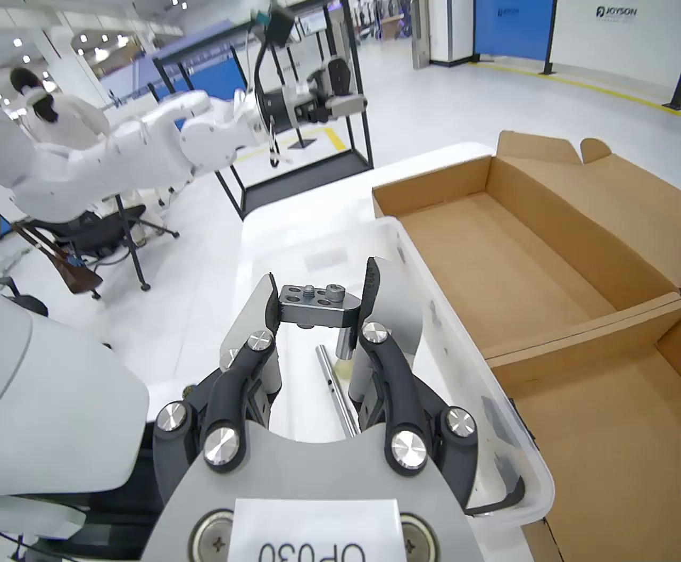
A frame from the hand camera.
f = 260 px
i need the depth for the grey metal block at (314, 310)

114 mm

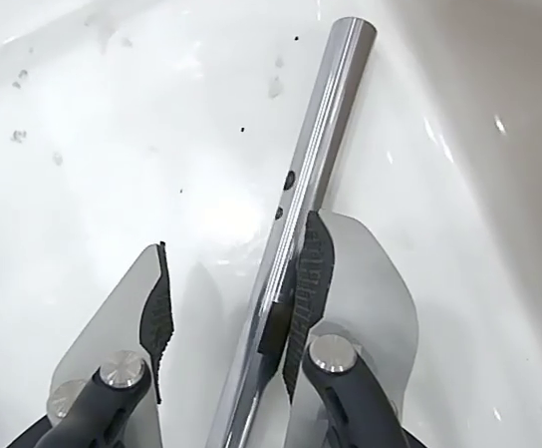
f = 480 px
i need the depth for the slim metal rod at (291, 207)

146 mm

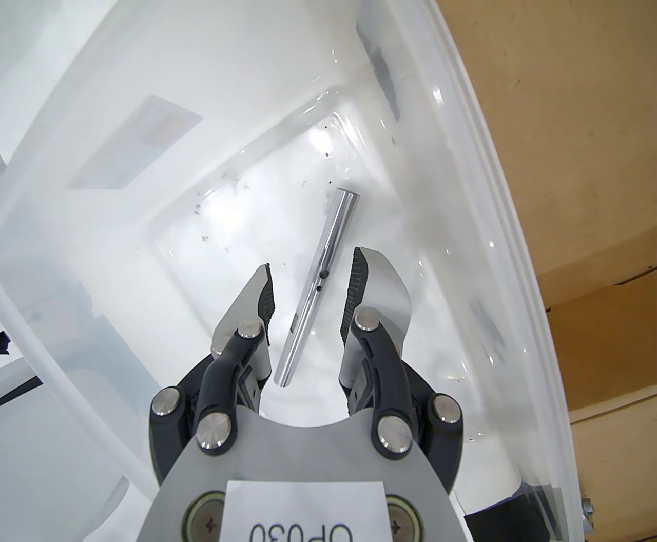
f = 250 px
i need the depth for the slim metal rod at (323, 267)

158 mm

